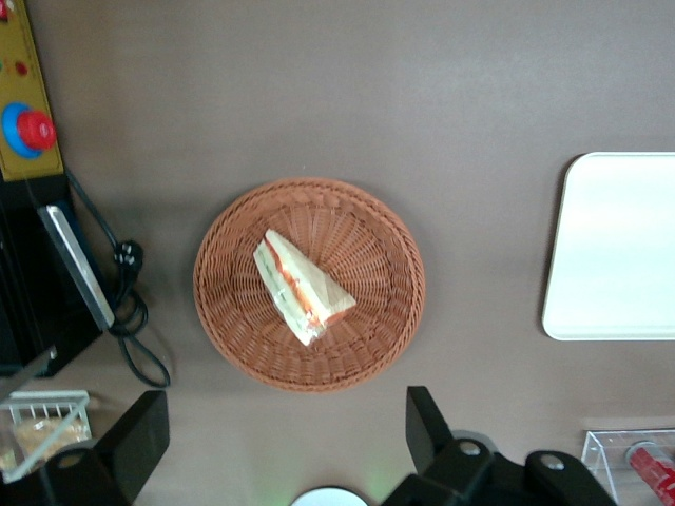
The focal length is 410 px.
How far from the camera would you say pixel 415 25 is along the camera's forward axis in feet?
1.56

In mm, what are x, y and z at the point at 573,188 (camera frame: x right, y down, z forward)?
(301, -91, 527)

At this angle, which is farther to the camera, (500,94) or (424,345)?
(424,345)

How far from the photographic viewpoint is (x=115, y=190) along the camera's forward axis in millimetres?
531

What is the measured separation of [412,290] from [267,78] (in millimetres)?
315

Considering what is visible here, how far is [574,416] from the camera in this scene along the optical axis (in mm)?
641

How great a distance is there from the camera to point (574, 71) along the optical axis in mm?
489

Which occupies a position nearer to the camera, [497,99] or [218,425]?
[497,99]

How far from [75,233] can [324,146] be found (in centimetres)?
32.7

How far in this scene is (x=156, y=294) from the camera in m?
0.58

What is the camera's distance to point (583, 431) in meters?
0.65

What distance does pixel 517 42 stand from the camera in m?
0.48

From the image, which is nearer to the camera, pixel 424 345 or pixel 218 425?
pixel 424 345

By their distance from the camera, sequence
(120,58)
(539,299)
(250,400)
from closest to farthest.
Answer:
(120,58) < (539,299) < (250,400)

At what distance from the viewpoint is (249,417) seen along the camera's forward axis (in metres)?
0.64

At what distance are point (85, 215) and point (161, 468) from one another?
430mm

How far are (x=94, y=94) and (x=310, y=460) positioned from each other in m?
0.61

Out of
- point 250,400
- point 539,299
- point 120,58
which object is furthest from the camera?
point 250,400

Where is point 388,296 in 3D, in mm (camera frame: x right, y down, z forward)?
(66, 52, 561)

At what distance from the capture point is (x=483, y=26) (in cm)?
47.4

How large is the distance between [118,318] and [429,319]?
0.45 metres

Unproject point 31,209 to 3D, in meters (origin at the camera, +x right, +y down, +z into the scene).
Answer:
(-0.346, -0.055, 0.455)

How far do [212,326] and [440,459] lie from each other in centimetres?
47.1
